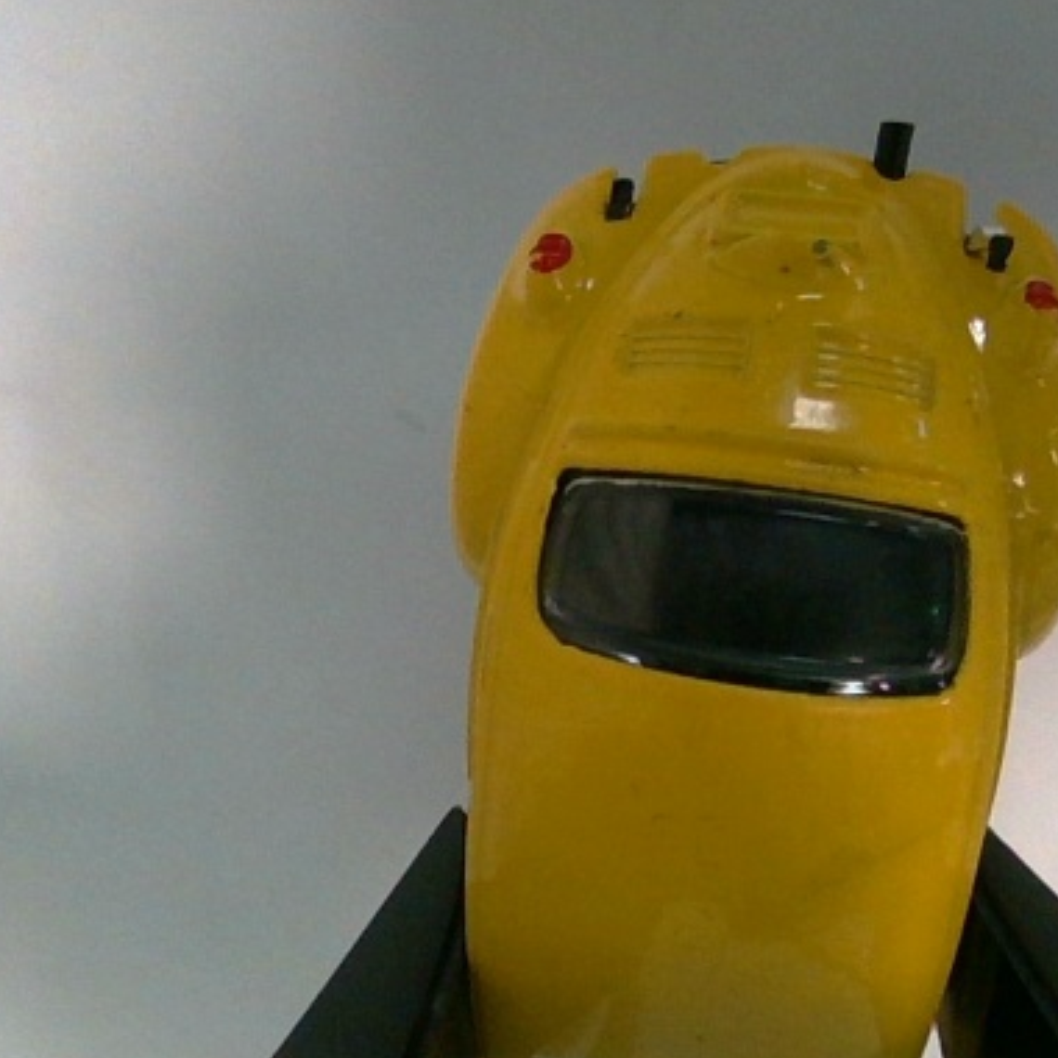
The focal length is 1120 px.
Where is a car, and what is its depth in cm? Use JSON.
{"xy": [780, 427], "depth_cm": 6.9}
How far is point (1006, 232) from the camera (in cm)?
8.2
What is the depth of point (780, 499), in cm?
6.9
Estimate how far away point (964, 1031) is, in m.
0.08
